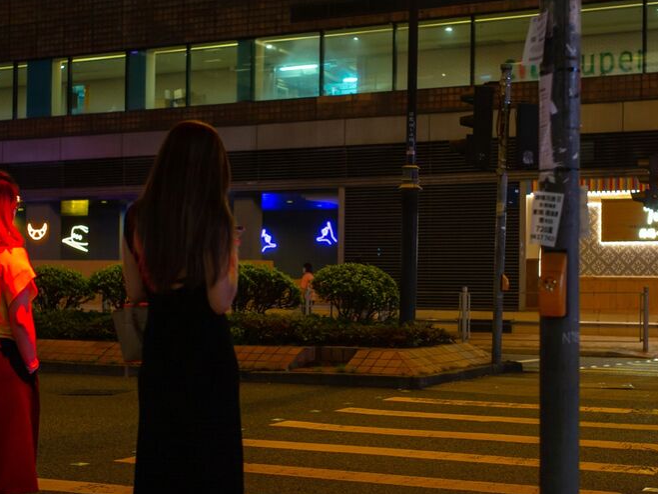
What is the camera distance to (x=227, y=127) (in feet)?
111

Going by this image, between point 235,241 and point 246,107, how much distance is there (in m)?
29.4

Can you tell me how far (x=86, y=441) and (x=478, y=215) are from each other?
70.0 feet

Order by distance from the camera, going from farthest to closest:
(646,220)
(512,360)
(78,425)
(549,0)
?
(646,220) → (512,360) → (78,425) → (549,0)

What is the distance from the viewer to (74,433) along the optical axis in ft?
35.9

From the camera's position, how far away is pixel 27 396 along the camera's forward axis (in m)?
5.55

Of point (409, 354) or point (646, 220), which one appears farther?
point (646, 220)

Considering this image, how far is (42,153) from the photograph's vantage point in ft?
120

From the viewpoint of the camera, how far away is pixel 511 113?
2094 cm

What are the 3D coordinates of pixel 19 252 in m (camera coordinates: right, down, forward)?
(-1.57, 0.03, 5.68)

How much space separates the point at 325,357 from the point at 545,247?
12.5m

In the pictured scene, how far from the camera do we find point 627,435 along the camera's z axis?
1052 cm

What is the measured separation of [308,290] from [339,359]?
20.5 feet

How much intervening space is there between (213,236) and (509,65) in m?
16.5

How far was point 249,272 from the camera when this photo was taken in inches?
745

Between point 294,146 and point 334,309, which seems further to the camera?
point 294,146

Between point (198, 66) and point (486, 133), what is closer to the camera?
point (486, 133)

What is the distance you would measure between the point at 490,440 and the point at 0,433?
584 centimetres

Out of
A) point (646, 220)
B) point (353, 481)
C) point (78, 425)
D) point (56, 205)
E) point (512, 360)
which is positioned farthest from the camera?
point (56, 205)

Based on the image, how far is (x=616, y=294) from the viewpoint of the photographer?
98.4 feet

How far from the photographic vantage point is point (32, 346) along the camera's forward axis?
5.51 meters

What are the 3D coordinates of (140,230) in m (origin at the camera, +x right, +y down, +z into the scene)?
(-0.75, -0.06, 4.43)

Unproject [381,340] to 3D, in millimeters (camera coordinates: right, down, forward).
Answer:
(787, 1388, 16436)
